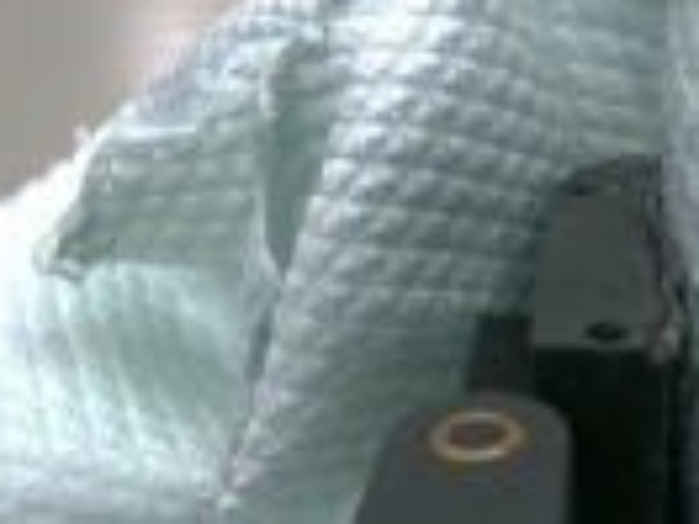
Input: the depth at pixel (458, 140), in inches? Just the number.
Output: 4.5
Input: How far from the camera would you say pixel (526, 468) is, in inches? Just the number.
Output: 2.7
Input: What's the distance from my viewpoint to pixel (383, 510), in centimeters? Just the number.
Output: 6.7
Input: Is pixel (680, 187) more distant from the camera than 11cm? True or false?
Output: false
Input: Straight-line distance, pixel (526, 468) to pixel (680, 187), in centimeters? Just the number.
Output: 3.2
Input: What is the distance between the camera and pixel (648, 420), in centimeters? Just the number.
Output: 7.6
